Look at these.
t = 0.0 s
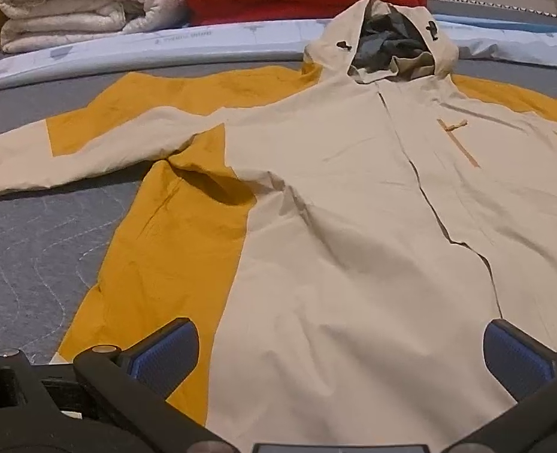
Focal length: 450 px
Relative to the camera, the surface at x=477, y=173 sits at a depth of 45.6cm.
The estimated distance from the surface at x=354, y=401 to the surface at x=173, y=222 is 24.0cm.
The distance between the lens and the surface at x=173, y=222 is 41.4cm.
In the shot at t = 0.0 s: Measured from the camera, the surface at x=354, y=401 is 25.6cm away.
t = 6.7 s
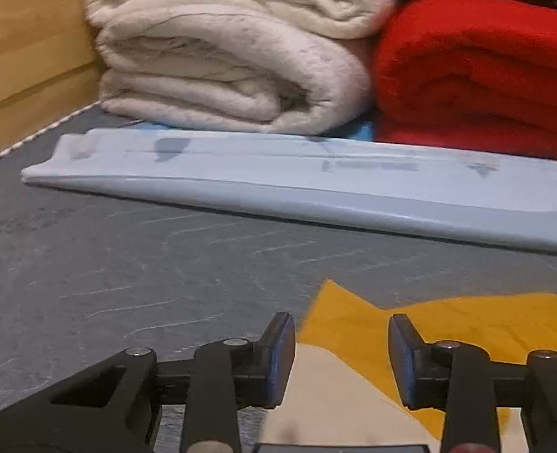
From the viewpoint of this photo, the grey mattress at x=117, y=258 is 48.6cm away.
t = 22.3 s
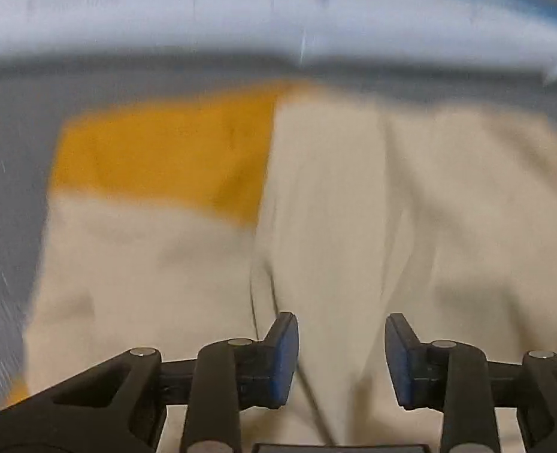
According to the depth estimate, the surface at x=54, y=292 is 22.5cm from the camera.
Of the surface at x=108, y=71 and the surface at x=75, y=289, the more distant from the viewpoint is the surface at x=108, y=71.
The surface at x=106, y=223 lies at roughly 24.4cm from the camera.
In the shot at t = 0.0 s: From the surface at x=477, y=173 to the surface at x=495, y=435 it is 44.7cm.
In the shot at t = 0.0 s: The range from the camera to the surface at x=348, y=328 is 29.0cm.
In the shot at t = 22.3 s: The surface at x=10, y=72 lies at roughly 39.4cm from the camera.
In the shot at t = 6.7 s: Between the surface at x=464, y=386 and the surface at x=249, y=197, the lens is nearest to the surface at x=464, y=386.
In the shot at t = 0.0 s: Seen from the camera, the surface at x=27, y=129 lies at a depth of 62.2cm.
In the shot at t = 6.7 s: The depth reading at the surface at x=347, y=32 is 65.5cm.
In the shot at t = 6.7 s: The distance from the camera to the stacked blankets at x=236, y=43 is 66.5cm.
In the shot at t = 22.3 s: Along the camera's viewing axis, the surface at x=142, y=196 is 25.6cm out.
